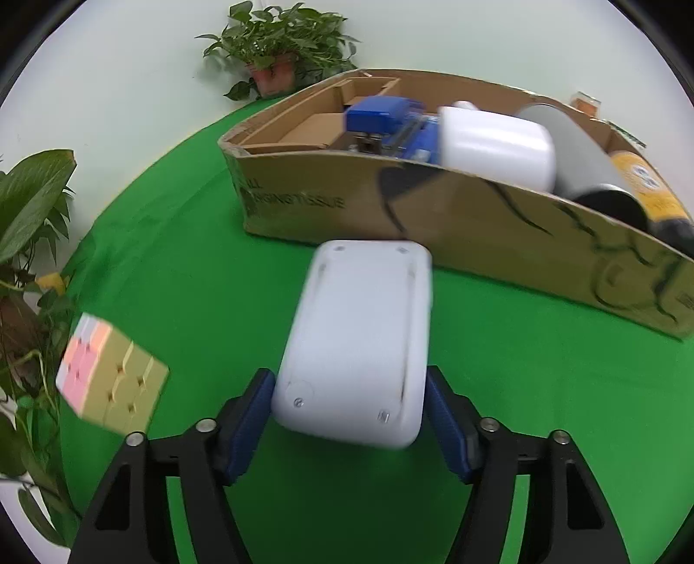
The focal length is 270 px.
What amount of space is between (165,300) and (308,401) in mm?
157

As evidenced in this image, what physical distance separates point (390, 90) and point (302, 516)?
0.40 m

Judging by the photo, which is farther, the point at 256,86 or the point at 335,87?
the point at 256,86

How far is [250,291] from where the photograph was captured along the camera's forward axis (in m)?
0.17

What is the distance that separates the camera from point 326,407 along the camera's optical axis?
94 millimetres

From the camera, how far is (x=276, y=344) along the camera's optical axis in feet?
0.46

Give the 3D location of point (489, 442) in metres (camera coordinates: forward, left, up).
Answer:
(0.063, -0.041, -0.042)

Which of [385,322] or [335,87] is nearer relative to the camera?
[385,322]

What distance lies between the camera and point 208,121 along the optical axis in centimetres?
57.6

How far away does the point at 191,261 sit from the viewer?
0.20 m

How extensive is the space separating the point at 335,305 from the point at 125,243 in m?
0.33

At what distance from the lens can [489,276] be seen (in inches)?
5.59

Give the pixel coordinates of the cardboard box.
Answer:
[477, 216]

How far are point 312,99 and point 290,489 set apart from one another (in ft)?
1.11

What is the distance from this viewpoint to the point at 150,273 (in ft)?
0.66

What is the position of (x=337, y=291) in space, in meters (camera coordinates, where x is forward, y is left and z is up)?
(0.121, 0.006, 0.004)

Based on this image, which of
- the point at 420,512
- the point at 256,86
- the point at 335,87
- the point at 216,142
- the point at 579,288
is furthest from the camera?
the point at 256,86

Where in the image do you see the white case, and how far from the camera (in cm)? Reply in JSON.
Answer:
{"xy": [357, 342], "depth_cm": 10.7}

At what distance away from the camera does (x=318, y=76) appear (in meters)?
0.60
